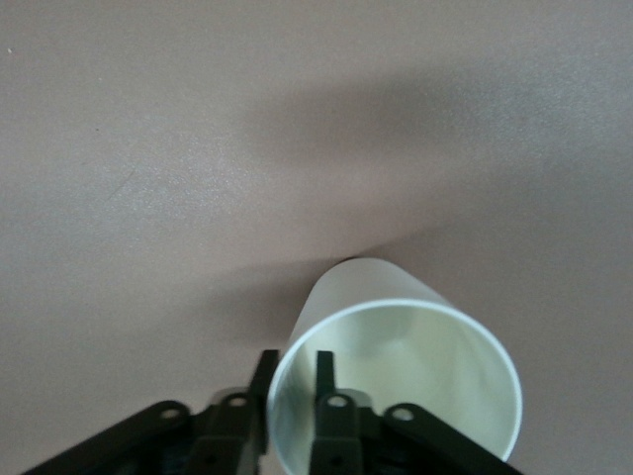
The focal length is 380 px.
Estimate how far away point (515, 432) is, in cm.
11.7
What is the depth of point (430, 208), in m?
0.185
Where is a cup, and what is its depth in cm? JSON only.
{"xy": [406, 346], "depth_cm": 18.8}
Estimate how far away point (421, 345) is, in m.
0.178
